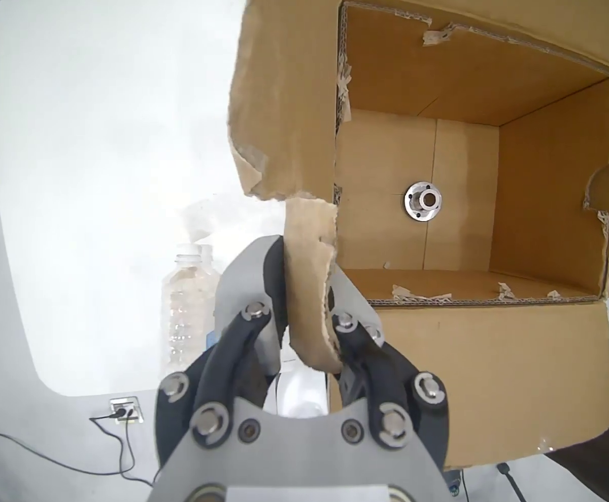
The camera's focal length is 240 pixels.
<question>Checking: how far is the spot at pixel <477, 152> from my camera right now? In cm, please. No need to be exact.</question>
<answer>Somewhere near 36 centimetres.</answer>
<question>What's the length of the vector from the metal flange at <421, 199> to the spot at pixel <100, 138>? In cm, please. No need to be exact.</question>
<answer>Around 42 centimetres.</answer>
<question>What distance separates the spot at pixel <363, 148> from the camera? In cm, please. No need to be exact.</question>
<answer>It's 34 centimetres away.</answer>
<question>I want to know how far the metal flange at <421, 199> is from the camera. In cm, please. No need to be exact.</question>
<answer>34 centimetres or so.</answer>
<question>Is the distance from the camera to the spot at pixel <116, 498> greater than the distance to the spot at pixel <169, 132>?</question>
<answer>yes</answer>
